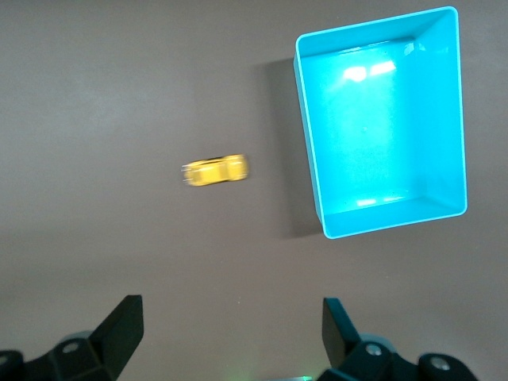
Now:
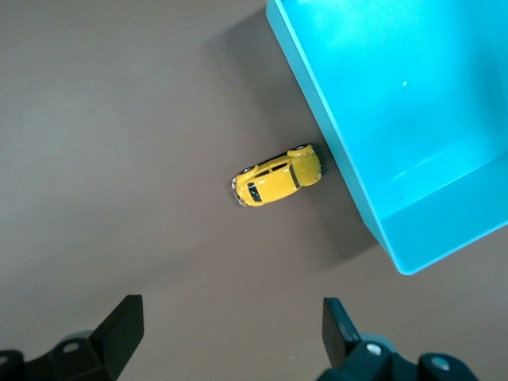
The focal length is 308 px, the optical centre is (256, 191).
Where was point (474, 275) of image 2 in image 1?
[385, 281]
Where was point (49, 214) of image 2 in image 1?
[122, 134]
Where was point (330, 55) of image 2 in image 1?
[324, 97]
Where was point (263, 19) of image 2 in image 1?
[291, 65]
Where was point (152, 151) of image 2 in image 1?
[200, 117]
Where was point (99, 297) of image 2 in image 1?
[126, 202]
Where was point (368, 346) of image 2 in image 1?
on the gripper
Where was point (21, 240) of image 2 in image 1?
[97, 144]
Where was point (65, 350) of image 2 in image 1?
on the gripper
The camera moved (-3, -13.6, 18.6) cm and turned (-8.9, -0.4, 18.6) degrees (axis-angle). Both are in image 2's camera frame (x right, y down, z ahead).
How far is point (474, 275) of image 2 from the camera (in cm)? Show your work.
Same point in image 1: (385, 281)
Lens distortion: small
With the camera's turn undone = (385, 281) rotated by (8.9, 0.4, -18.6) degrees = (399, 187)
Parallax in y = 187 - 275 = -88 px
Pixels from centre = 187 - 191 = -4 px
Depth = (focal length * move down - pixels from centre * move ahead) / parallax = (308 * (-13.6) - (-4) * 18.6) / (-88) = (-4188.8 - (-74.4)) / (-88) = -4114.4 / (-88) = 46.8 cm
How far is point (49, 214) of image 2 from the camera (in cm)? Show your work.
Same point in image 1: (122, 134)
Lens distortion: small
With the camera's turn undone = (122, 134) rotated by (8.9, 0.4, -18.6) degrees = (101, 131)
Parallax in y = 131 - 214 = -83 px
Pixels from centre = 131 - 191 = -60 px
Depth = (focal length * move down - pixels from centre * move ahead) / parallax = (308 * (-13.6) - (-60) * 18.6) / (-83) = (-4188.8 - (-1116)) / (-83) = -3072.8 / (-83) = 37.0 cm
